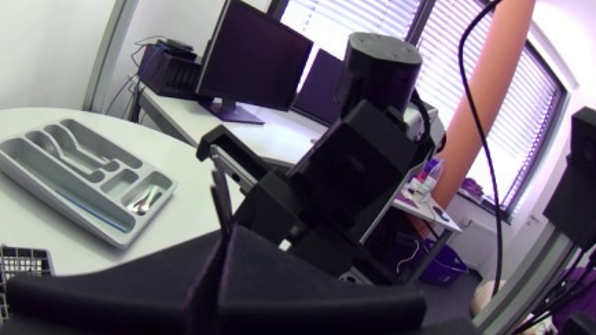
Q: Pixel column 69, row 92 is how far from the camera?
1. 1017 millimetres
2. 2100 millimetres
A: 1
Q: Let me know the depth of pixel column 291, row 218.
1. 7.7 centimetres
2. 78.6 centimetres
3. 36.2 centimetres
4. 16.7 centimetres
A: 4
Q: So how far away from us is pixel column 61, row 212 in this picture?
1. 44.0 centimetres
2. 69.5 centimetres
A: 1
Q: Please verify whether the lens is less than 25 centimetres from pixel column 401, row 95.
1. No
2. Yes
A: 2
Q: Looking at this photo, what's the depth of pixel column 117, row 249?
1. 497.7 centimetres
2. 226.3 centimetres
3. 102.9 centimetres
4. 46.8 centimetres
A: 4
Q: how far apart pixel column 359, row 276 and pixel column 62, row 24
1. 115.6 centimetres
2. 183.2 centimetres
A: 1
